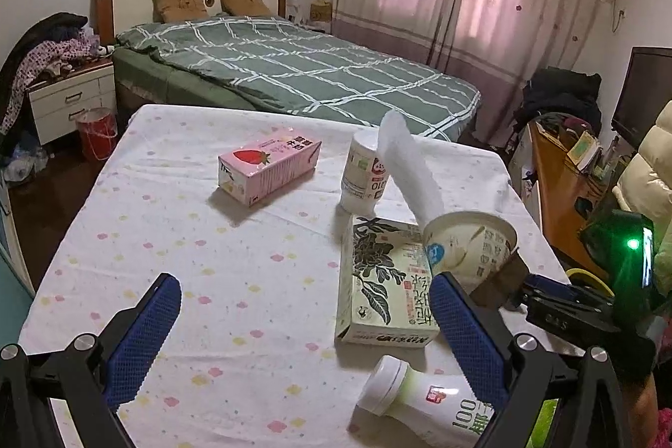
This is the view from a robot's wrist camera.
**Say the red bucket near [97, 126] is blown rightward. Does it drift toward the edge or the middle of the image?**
The middle.

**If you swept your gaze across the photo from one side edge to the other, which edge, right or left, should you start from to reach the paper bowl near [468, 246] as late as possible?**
Left.

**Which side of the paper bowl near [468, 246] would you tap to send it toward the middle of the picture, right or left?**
Right.

